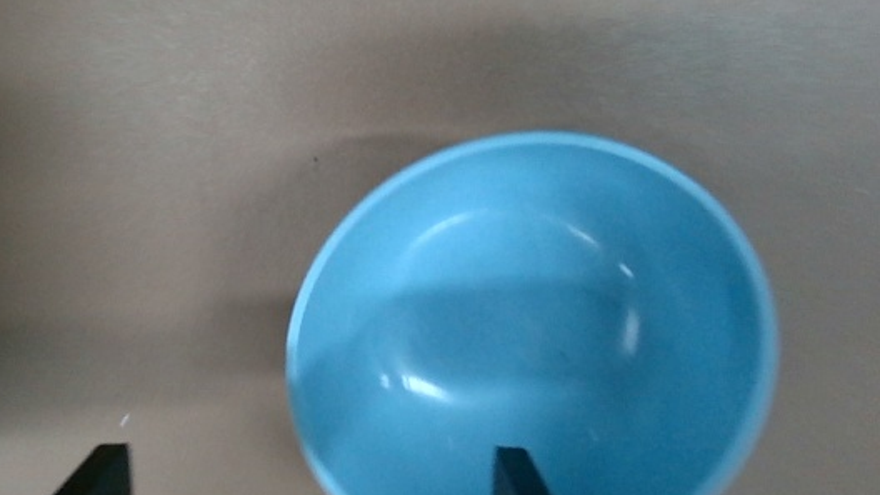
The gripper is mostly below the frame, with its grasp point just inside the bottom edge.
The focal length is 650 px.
For the next grasp on the blue bowl at pixel <544, 294>, shift left or shift right? right
How much up or down, in end-effector terms, separates the jaws' aim from the blue bowl at pixel <544, 294>? 41 mm up
How much further along its pointing direction must the tool tip go to reach the level of the blue bowl at pixel <544, 294>? 51 mm
